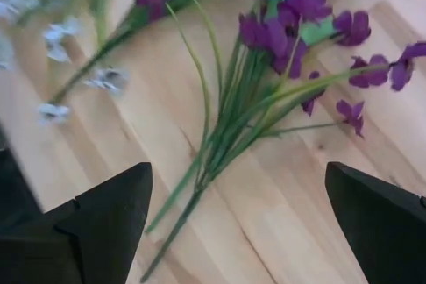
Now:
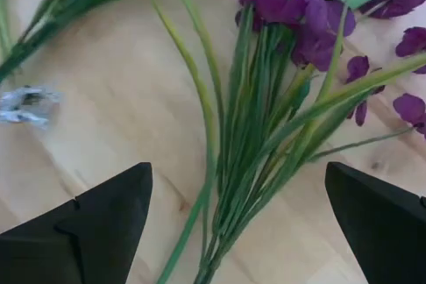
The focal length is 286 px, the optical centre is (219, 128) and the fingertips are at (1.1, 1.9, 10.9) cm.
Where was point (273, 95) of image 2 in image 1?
[252, 90]
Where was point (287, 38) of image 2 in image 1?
[266, 55]
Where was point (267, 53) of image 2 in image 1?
[251, 64]
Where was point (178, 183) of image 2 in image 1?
[191, 139]
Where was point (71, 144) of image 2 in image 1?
[131, 105]
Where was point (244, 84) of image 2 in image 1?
[236, 79]
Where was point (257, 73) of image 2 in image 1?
[245, 73]
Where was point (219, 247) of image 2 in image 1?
[207, 178]
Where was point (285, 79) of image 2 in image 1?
[263, 81]
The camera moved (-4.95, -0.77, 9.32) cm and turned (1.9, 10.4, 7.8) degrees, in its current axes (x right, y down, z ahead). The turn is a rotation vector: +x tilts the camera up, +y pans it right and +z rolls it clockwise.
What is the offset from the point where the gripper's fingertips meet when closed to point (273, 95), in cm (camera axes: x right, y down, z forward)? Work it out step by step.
Same point in image 1: (252, 90)
Lens distortion: small
Without the rotation = (252, 90) rotated by (-1.9, -10.4, -7.8) degrees = (195, 99)
Shift in x = 195 − 273 = -78 px
Pixels from centre = 195 − 219 = -24 px
Depth = (focal length × move right − pixels from centre × move ahead) ÷ shift = (286 × (-4.95) − (-24) × 9.32) ÷ (-78) = (-1415.7 − (-223.68)) ÷ (-78) = -1192.02 ÷ (-78) = 15.3 cm
Right of the camera = (x − centre x) × depth ÷ focal length = (273 − 219) × 15.3 ÷ 286 = 2.9 cm
Down from the camera = (y − centre y) × depth ÷ focal length = (95 − 128) × 15.3 ÷ 286 = -1.8 cm
From the fingertips = (right, down, depth) − fingertips = (2.9, -1.8, 15.3) − (1.1, 1.9, 10.9) = (1.8, -3.7, 4.4) cm
Between the fingers? no
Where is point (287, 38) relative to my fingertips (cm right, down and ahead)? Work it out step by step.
Same point in image 1: (266, 55)
Lens distortion: small
Without the rotation = (266, 55) rotated by (-1.9, -10.4, -7.8) degrees = (204, 64)
Shift in x = 204 − 287 = -83 px
Pixels from centre = 204 − 219 = -15 px
Depth = (focal length × move right − pixels from centre × move ahead) ÷ shift = (286 × (-4.95) − (-15) × 9.32) ÷ (-83) = (-1415.7 − (-139.8)) ÷ (-83) = -1275.9 ÷ (-83) = 15.4 cm
Right of the camera = (x − centre x) × depth ÷ focal length = (287 − 219) × 15.4 ÷ 286 = 3.7 cm
Down from the camera = (y − centre y) × depth ÷ focal length = (38 − 128) × 15.4 ÷ 286 = -4.8 cm
From the fingertips = (right, down, depth) − fingertips = (3.7, -4.8, 15.4) − (1.1, 1.9, 10.9) = (2.6, -6.7, 4.5) cm
Between the fingers? no
